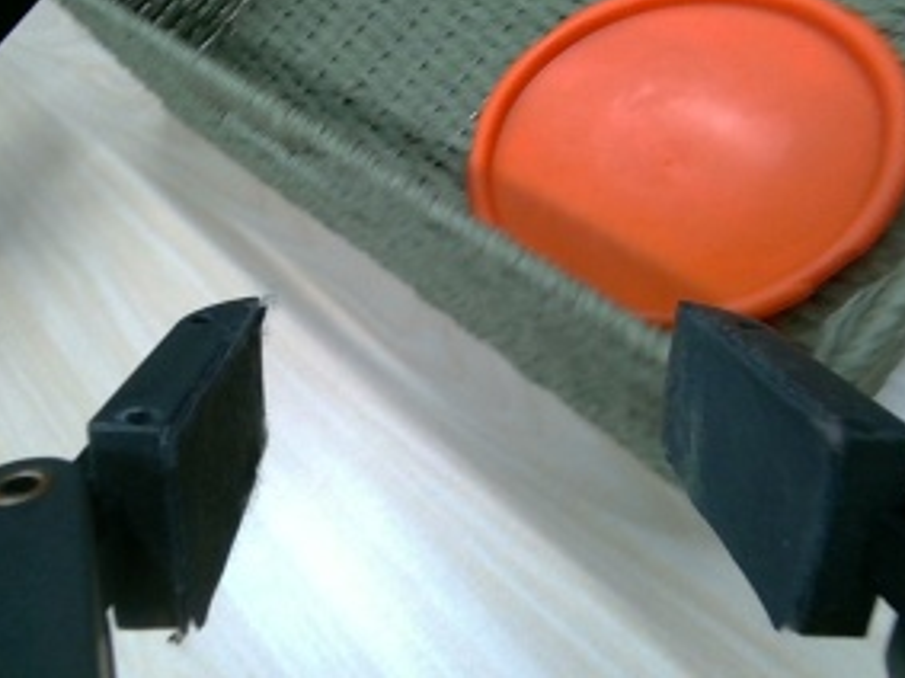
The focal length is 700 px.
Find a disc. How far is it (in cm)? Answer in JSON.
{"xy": [695, 135], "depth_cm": 25.2}
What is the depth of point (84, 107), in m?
0.47
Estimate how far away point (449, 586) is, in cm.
24.3
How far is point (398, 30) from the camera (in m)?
0.36
